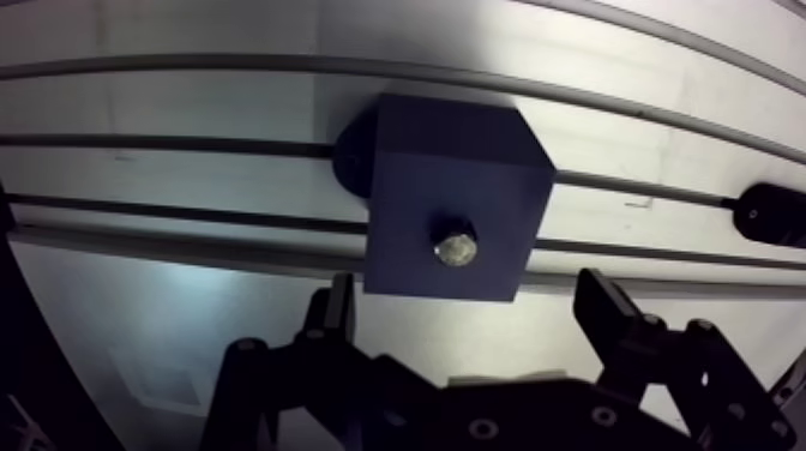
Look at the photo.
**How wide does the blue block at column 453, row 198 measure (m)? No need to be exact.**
I'd estimate 0.07m.

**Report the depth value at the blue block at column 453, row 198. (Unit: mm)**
Somewhere near 186mm.

